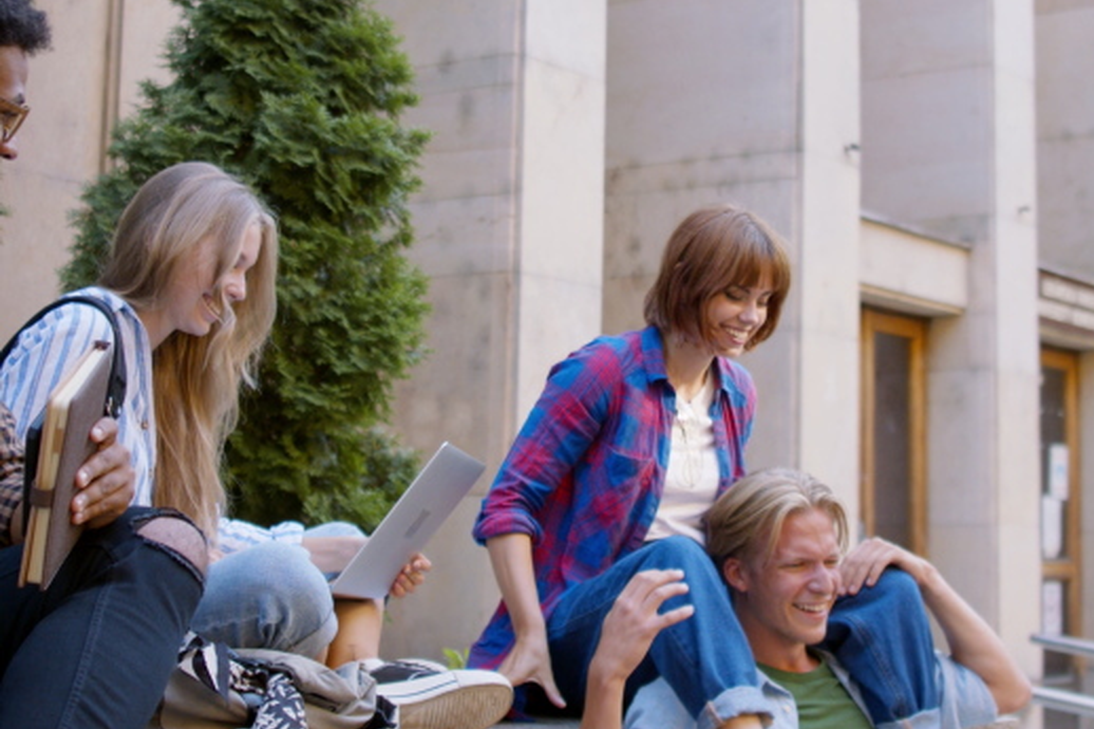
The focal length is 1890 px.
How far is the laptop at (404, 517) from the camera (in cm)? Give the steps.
Edges: (467, 453), (351, 598)
Physical size ≈ 35.9 cm
Size in the image = √((467 - 351)² + (598 - 453)²) = 186 px
Depth = focal length · physical size / size in the image = 1890 · 35.9 / 186 = 364.8 cm
